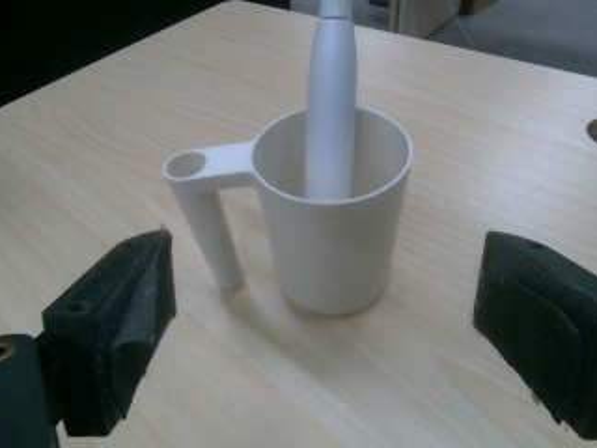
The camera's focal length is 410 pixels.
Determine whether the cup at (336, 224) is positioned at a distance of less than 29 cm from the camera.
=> yes
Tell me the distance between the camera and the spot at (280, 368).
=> 22.1 cm
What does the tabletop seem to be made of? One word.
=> Wood
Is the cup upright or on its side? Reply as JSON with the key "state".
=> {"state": "upright"}
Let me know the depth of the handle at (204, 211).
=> 20.1 cm
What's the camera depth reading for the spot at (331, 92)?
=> 18.8 cm
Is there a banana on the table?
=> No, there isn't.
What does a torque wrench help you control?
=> How tightly a bolt is turned
